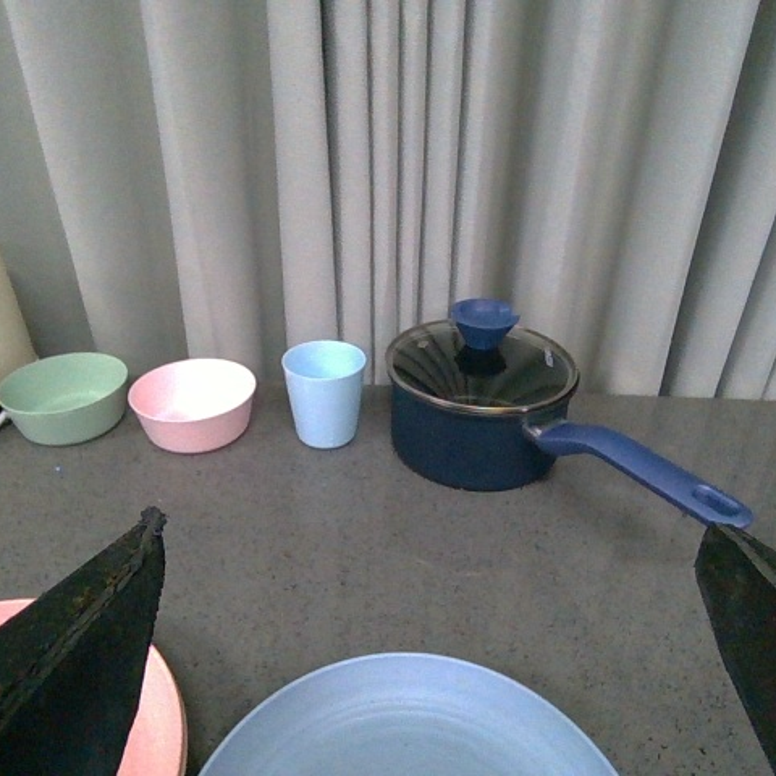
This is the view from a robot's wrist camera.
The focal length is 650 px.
To bring the long blue handle and the gripper together by moving only the long blue handle, which way should it go in the camera view: left or right?
Options: left | right
Answer: left
If this image were displayed mirrored, would the long blue handle show up on the right or left half?
Options: right | left
Answer: left
